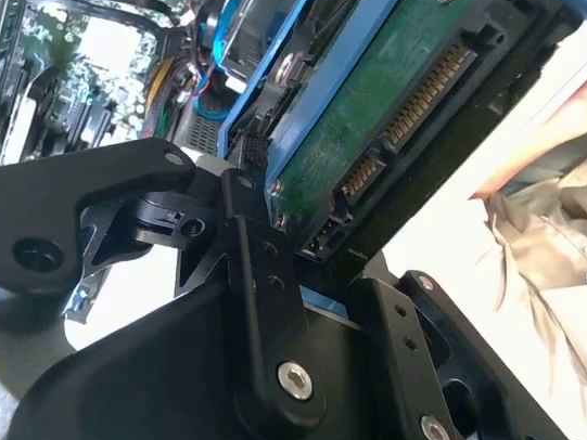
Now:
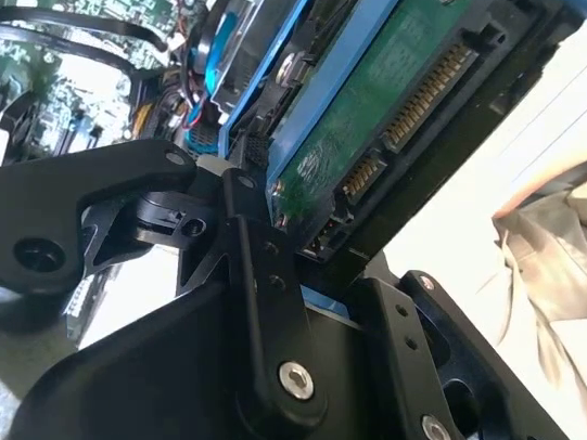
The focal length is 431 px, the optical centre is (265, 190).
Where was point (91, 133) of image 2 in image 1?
[106, 108]
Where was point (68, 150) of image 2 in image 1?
[85, 125]
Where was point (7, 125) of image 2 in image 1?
[35, 94]
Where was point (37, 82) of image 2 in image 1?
[58, 59]
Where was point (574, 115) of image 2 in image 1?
[551, 93]
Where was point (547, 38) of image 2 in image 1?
on the gripper
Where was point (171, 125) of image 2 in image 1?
[180, 100]
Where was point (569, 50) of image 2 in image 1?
hidden
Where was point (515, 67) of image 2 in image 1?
on the gripper
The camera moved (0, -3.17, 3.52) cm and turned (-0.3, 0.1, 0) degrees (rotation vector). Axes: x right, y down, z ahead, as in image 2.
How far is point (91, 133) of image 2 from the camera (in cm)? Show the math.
In image 1: (106, 108)
Lens distortion: small
Without the rotation = (106, 108) rotated by (0.3, -0.1, 0) degrees = (105, 106)
Shift in y = 106 − 133 = -27 px
Pixels from centre = 106 − 190 = -84 px
Depth = (focal length × move down − pixels from centre × move ahead) ÷ shift = (431 × (-3.17) − (-84) × 3.52) ÷ (-27) = (-1366.27 − (-295.68)) ÷ (-27) = -1070.59 ÷ (-27) = 39.7 cm
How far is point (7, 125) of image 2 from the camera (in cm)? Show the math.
In image 1: (35, 94)
Lens distortion: small
Without the rotation = (35, 94) rotated by (0.3, -0.1, 0) degrees = (34, 92)
Shift in y = 92 − 125 = -33 px
Pixels from centre = 92 − 190 = -98 px
Depth = (focal length × move down − pixels from centre × move ahead) ÷ shift = (431 × (-3.17) − (-98) × 3.52) ÷ (-33) = (-1366.27 − (-344.96)) ÷ (-33) = -1021.31 ÷ (-33) = 30.9 cm
